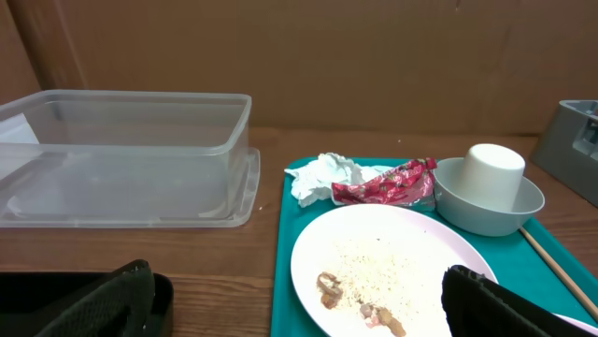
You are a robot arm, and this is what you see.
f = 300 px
Is pixel 238,139 more remote from the camera than pixel 220,65? Answer: no
How far away does pixel 340,90 sit from the point where this was shot? Use a full sentence. Answer: From the lens, pixel 340,90 is about 58.1cm away.
Taking depth into account, what's the distance between pixel 222,220 and pixel 79,43? Use a full sentence. Answer: The estimated distance from pixel 79,43 to pixel 222,220 is 50.8cm.
Kindly provide the distance between pixel 357,314 and pixel 220,65. Use a full sentence. Answer: Measured in 3D, the distance from pixel 357,314 to pixel 220,65 is 49.0cm.
What distance separates pixel 222,220 from the camera? Use a full sentence. Answer: Pixel 222,220 is at a depth of 36.1cm.
